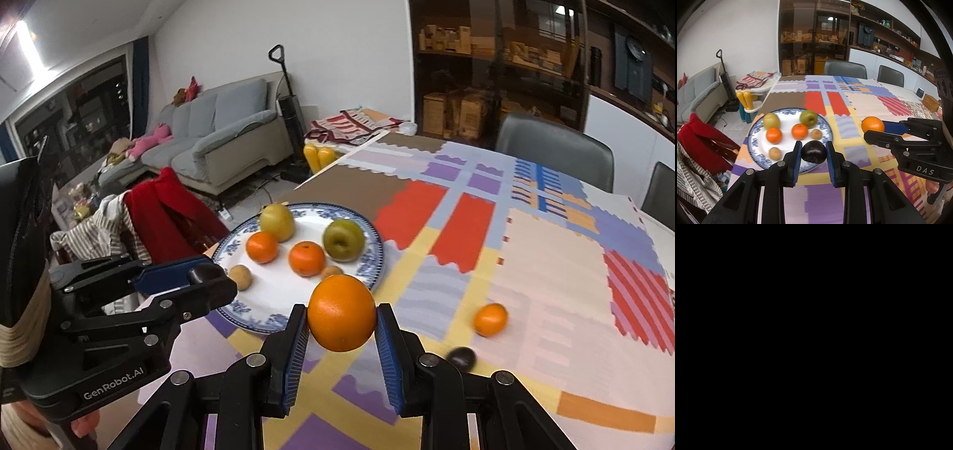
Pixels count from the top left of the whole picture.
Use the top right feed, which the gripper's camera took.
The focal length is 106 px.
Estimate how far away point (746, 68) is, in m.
1.33
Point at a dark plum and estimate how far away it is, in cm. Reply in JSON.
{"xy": [814, 151], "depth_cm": 10.3}
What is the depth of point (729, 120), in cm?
130.3
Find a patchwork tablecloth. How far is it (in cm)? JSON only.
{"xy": [866, 107], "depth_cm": 39.6}
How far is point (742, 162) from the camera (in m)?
0.18
